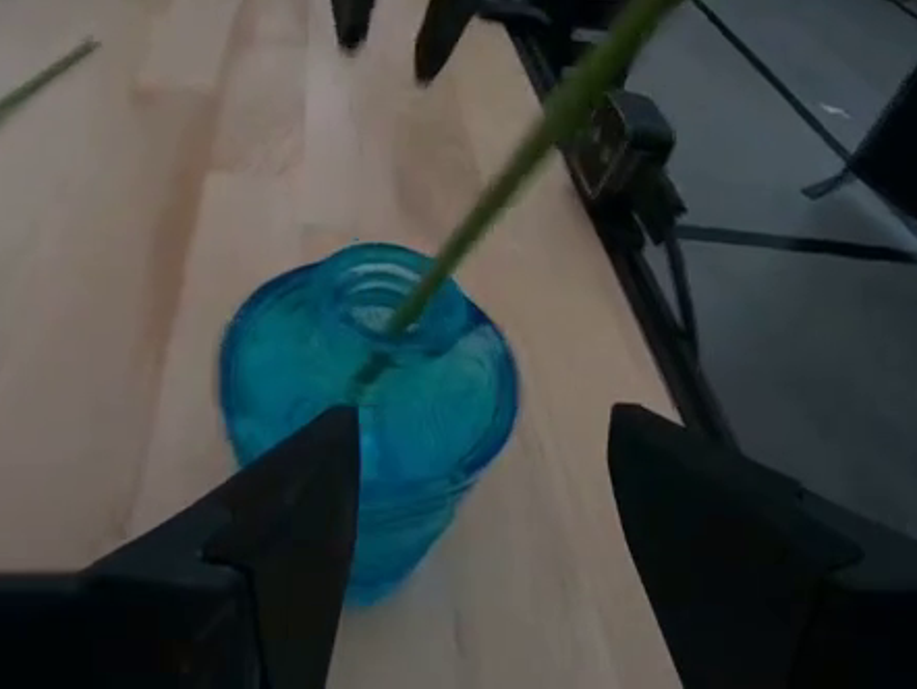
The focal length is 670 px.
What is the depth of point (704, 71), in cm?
274.5
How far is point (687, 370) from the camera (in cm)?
28.2
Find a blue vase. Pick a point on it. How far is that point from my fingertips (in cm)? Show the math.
Where the fingertips would meet: at (491, 439), depth ~ 11.0 cm
Blue vase: at (303, 337), depth ~ 14.4 cm
Forward = object depth - fingertip depth = 14.4 - 11.0 = 3.4 cm
Right of the fingertips ~ -3.7 cm
Down from the fingertips ~ -1.6 cm
Distance = sqrt(forward**2 + right**2 + down**2) = sqrt(3.4**2 + (-3.7)**2 + (-1.6)**2) = 5.3 cm
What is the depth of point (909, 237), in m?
2.103
